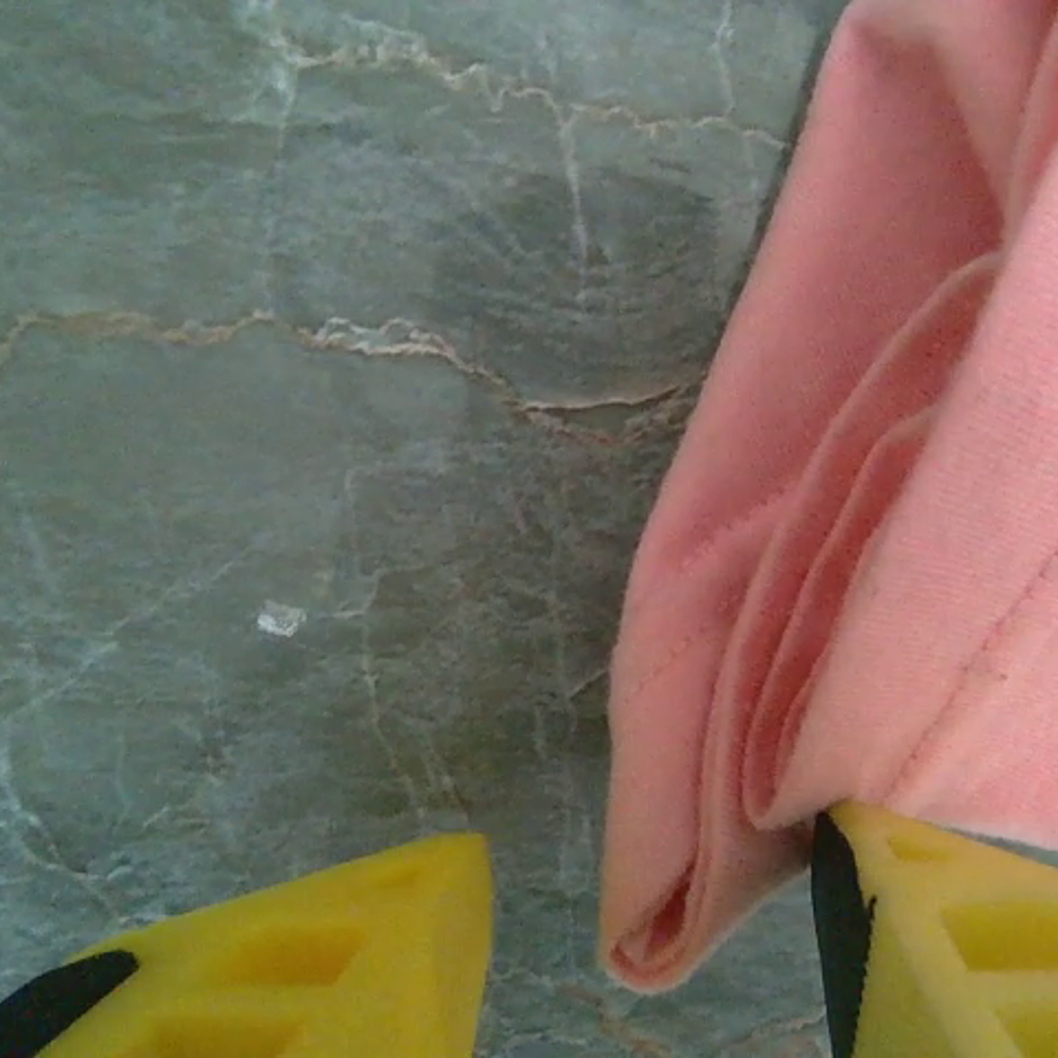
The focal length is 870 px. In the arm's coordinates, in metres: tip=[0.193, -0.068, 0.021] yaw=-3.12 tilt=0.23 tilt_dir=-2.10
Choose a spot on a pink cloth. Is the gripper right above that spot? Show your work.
Pink cloth: at (995, 563)
Going straight down, the gripper lands at: (644, 819)
Error right in the picture ≈ 0.039 m
Error up in the picture ≈ 0.029 m
Picture right, in the arm's axes = (cos(yaw), sin(yaw)) = (cos(-3.12), sin(-3.12)) = (-1.000, -0.022)
Picture up, in the arm's axes = (-sin(yaw), cos(yaw)) = (0.022, -1.000)
Move = error right × picture right + error up × picture up = 0.039 × (-1.000, -0.022) + 0.029 × (0.022, -1.000) = (-0.038, -0.030) m
Goal = tip + move = (0.193, -0.068) + (-0.038, -0.030) = (0.155, -0.098) m
Length of the move = √((-0.038)² + (-0.030)²) = 0.048 m
Lined up (within 0.02 m)? 0.048 ≥ 0.02, so no
